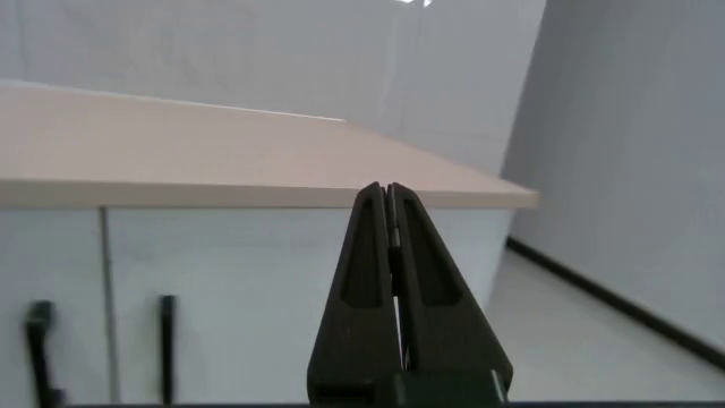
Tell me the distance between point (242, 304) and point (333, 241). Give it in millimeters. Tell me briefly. The Euclidean distance from point (242, 304) to point (333, 241) measures 101 mm.
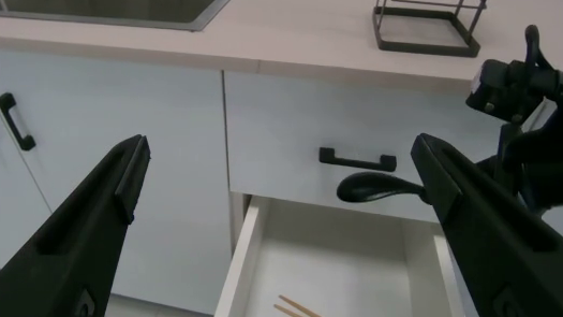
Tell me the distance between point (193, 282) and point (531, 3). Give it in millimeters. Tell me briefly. The Euclidean distance from point (193, 282) to point (531, 3) measures 859 mm.
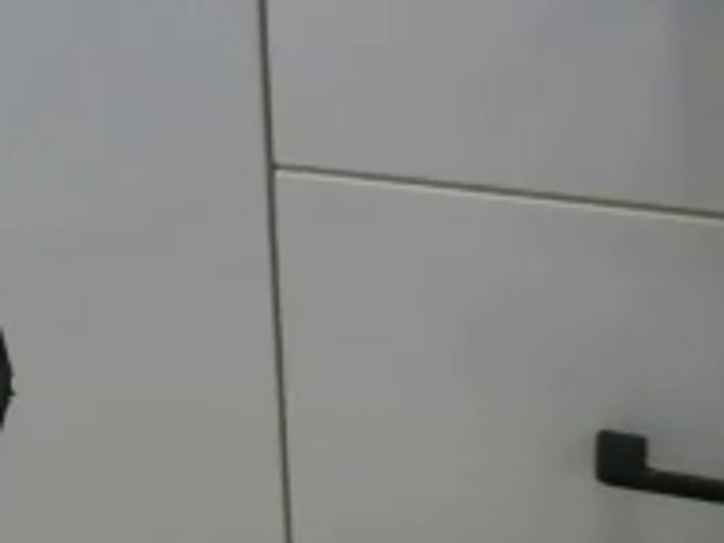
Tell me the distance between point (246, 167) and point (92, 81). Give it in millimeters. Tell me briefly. The Euclidean distance from point (246, 167) to point (92, 81) measures 64 mm.
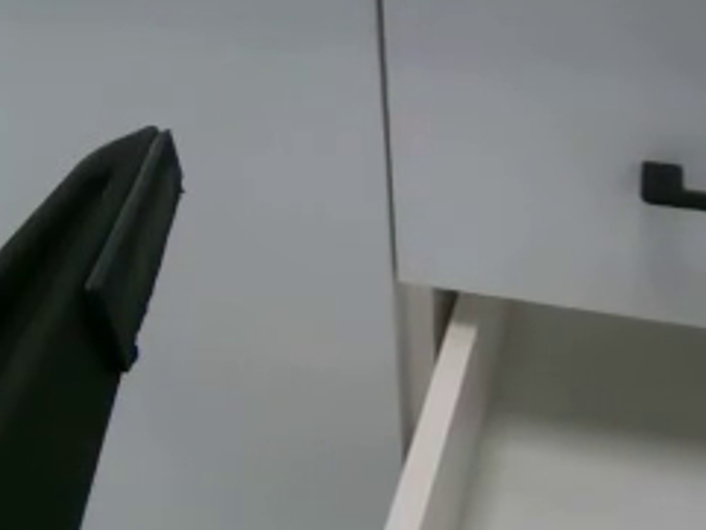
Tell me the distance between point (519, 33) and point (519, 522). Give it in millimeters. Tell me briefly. The Euclidean distance from point (519, 33) to point (519, 522) measures 351 mm.
